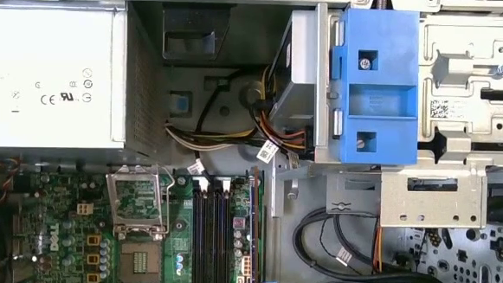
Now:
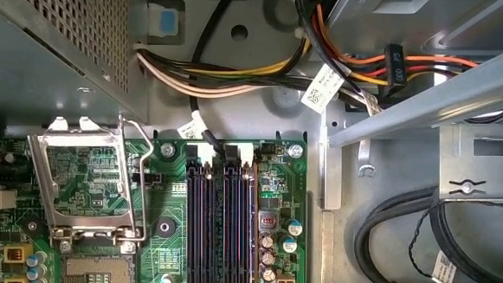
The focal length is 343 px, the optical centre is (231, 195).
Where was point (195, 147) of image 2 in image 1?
[197, 181]
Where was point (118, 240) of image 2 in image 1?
[152, 233]
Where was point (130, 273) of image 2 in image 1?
[159, 252]
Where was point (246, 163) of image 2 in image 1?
[226, 190]
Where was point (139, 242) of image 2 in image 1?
[164, 234]
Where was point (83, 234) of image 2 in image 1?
[132, 229]
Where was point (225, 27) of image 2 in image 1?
[216, 107]
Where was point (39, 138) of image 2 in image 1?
[112, 175]
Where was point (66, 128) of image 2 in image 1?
[127, 171]
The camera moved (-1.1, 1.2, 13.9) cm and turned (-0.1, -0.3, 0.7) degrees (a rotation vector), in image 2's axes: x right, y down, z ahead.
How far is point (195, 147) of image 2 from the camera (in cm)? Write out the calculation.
Match in image 1: (197, 181)
Lens distortion: small
Without the rotation = (197, 181) rotated by (0.1, 0.3, -0.7) degrees = (199, 181)
Shift in y = 181 - 147 = 34 px
Pixels from centre = 181 - 195 = -14 px
Depth = (focal length × move down - pixels from centre × move ahead) / shift = (343 × 1.2 - (-14) × 13.9) / 34 = (411.6 - (-194.6)) / 34 = 606.2 / 34 = 17.8 cm
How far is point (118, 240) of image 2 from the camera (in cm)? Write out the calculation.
Match in image 1: (152, 233)
Lens distortion: small
Without the rotation = (152, 233) rotated by (0.1, 0.3, -0.7) degrees = (154, 233)
Shift in x = 154 - 118 = 36 px
Pixels from centre = 154 - 231 = -77 px
Depth = (focal length × move right - pixels from centre × move ahead) / shift = (343 × (-1.1) - (-77) × 13.9) / 36 = (-377.3 - (-1070.3)) / 36 = 693 / 36 = 19.2 cm
